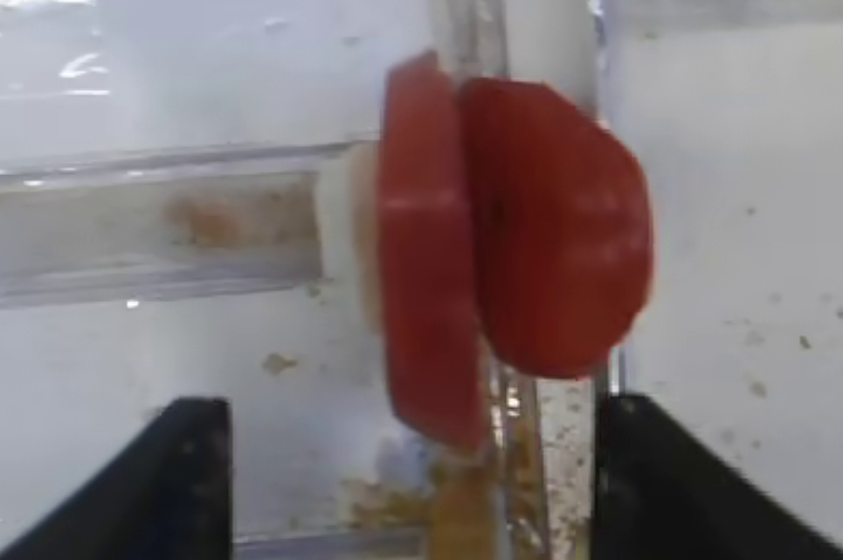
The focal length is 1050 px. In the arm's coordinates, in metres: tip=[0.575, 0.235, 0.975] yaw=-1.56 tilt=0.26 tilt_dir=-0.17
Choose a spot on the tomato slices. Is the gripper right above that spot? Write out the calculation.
Tomato slices: at (512, 246)
Going straight down, the gripper lands at: (387, 328)
Offset right in the image ≈ 0.024 m
Offset up in the image ≈ 0.015 m
Image right, in the arm's axes = (cos(yaw), sin(yaw)) = (cos(-1.56), sin(-1.56)) = (0.011, -1.000)
Image up, in the arm's axes = (-sin(yaw), cos(yaw)) = (1.000, 0.011)
Move = offset right * image right + offset up * image up = 0.024 * (0.011, -1.000) + 0.015 * (1.000, 0.011) = (0.015, -0.024) m
New position = tip + move = (0.575, 0.235) + (0.015, -0.024) = (0.590, 0.211) m
Length of the move = sqrt(0.015^2 + (-0.024)^2) = 0.028 m
Lined up (within 0.02 m)? 0.028 >= 0.02, so no
